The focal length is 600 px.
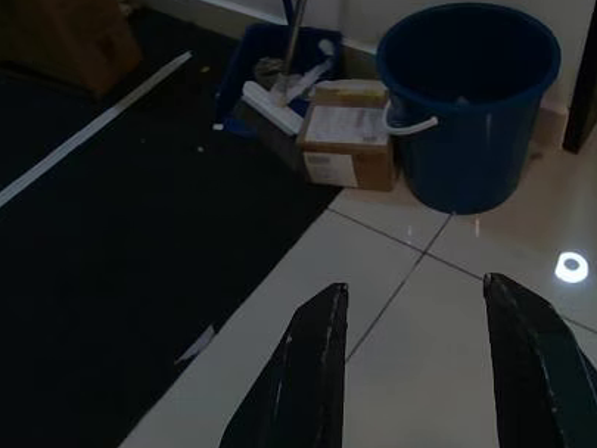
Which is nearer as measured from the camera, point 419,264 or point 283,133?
point 419,264

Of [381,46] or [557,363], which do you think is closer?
[557,363]

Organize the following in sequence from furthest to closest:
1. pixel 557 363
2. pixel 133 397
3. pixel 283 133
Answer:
pixel 283 133 → pixel 133 397 → pixel 557 363

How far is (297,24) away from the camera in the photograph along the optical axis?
42.65 inches

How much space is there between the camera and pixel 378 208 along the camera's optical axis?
1.056m

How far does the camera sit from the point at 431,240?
3.269 ft

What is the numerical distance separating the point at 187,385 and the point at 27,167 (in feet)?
2.057

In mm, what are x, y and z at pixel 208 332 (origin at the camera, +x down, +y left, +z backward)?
(169, 136, -964)

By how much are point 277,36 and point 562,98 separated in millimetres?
598

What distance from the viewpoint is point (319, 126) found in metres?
1.047

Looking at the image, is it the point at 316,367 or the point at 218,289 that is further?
the point at 218,289

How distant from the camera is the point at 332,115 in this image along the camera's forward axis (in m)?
1.055

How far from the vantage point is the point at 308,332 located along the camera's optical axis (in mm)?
88

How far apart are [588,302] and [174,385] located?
0.635m

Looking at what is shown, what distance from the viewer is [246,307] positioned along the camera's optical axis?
3.211 feet

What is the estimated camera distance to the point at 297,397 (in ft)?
0.249

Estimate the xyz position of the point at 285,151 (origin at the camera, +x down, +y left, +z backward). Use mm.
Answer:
(-137, 21, -1148)

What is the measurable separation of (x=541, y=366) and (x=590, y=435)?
11 millimetres

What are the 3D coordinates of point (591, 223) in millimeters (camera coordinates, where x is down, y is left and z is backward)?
(-1, -492, -964)

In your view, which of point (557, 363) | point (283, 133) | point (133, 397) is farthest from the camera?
point (283, 133)

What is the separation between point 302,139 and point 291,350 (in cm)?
97.0

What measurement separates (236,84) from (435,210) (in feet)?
1.693

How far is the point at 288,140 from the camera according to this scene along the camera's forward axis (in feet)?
3.705
